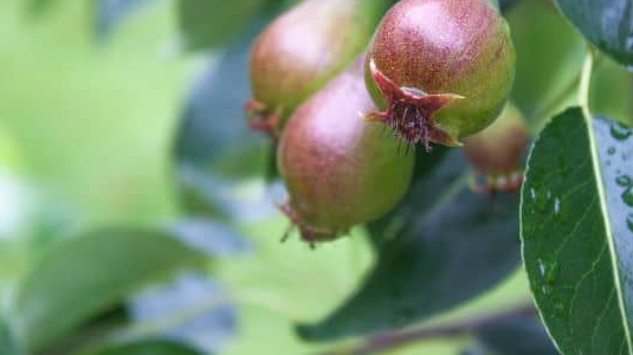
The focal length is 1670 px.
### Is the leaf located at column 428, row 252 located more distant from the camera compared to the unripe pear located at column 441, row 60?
yes

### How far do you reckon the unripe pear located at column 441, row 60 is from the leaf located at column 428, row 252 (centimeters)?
Roughly 10.2 cm.

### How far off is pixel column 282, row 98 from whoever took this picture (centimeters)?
About 32.4 cm from the camera.

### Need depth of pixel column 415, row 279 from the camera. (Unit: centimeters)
I'd estimate 37.6 cm.

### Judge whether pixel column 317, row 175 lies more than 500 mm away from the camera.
no

